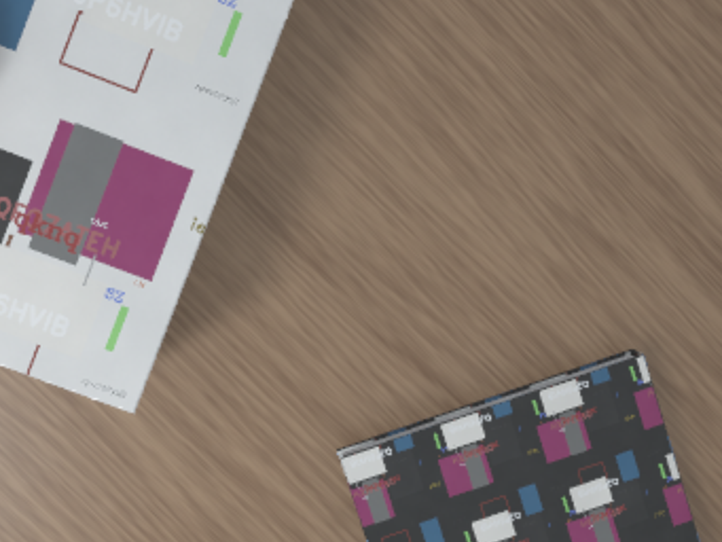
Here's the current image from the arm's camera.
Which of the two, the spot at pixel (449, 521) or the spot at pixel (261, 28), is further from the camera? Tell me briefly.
My answer is the spot at pixel (449, 521).
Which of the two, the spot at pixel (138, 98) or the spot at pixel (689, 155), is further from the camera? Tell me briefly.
My answer is the spot at pixel (689, 155).
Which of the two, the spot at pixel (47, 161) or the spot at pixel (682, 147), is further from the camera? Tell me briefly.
My answer is the spot at pixel (682, 147).
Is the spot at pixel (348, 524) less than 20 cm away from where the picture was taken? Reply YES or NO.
NO.
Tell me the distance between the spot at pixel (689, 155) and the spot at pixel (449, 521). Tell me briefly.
Somewhere around 21.9 cm.
